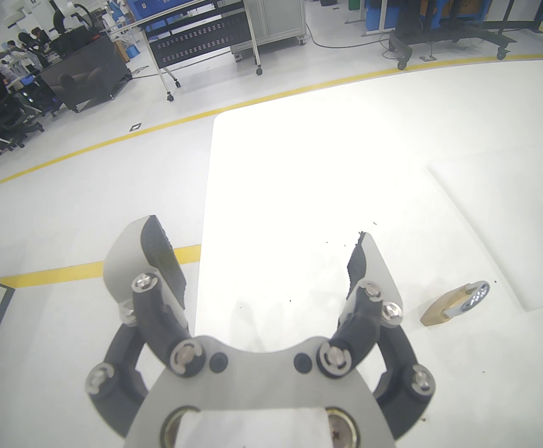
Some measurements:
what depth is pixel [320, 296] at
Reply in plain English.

About 22 centimeters.

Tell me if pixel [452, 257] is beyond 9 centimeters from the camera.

yes

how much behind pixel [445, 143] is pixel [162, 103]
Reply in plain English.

It's 225 centimeters deeper.

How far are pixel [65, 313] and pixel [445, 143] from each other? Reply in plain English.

184 centimeters or so.

